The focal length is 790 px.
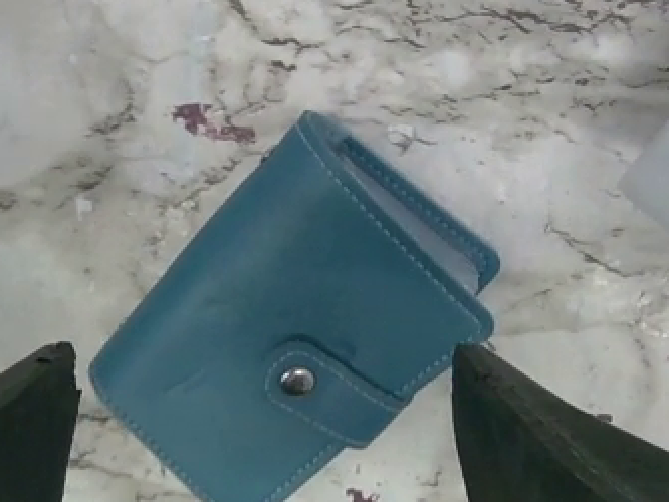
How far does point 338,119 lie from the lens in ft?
0.737

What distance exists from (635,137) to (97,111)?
6.05 inches

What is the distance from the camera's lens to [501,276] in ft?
0.760

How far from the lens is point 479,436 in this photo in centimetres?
12.7

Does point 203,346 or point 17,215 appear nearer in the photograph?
point 203,346

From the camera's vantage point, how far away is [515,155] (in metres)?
0.221

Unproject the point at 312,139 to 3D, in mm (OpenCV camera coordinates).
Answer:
(-6, -29, 208)

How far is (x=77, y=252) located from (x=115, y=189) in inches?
1.02

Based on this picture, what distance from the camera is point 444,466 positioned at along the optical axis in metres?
0.253

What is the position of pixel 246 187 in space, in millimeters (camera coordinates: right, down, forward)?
(-25, -17, 217)

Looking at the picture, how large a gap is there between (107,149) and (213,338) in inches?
2.67

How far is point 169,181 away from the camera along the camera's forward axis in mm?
238

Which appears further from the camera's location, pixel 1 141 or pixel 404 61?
pixel 1 141

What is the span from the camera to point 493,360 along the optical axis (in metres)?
0.133

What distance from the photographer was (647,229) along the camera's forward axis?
0.222 meters

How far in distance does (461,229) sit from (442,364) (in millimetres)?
39

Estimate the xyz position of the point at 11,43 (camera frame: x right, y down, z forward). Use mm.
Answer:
(-97, -63, 231)

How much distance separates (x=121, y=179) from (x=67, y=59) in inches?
1.53

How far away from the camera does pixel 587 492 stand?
0.081 metres

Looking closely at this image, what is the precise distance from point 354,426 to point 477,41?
111 millimetres
